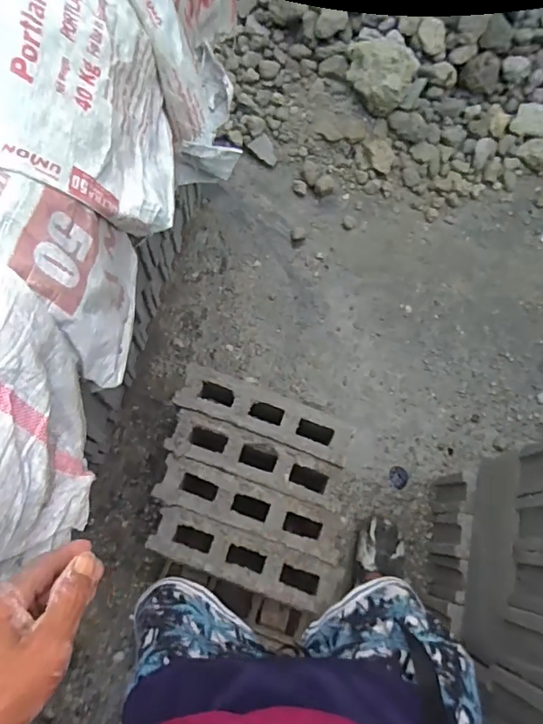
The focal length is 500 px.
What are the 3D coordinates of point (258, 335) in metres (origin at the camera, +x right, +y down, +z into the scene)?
(-0.037, -0.078, 1.472)

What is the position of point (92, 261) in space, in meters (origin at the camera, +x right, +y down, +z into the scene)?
(-0.204, -0.115, 0.573)

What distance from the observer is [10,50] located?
1.639 ft

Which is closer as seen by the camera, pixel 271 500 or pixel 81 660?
pixel 271 500

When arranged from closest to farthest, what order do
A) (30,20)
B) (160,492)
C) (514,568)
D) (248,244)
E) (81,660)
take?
(30,20) < (514,568) < (160,492) < (81,660) < (248,244)

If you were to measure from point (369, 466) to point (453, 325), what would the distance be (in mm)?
510

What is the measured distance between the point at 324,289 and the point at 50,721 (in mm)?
1301

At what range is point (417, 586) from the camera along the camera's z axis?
50.20 inches

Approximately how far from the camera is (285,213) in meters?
1.621

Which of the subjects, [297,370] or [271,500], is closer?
[271,500]

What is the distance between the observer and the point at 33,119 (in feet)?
1.650

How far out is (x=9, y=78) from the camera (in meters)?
0.495

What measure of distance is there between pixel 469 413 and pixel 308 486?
2.062ft

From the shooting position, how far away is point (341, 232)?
1605mm

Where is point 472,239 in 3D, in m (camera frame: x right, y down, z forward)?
(0.652, -0.395, 1.624)

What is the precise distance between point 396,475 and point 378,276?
2.015 feet

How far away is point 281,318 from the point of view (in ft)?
4.911

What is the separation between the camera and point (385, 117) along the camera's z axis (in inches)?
66.36

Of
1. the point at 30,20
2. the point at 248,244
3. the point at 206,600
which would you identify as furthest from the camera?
the point at 248,244

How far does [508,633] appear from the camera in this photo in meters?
0.854

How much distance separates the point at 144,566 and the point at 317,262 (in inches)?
39.18

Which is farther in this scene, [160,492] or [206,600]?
[160,492]

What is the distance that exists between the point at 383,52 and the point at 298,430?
1252 millimetres
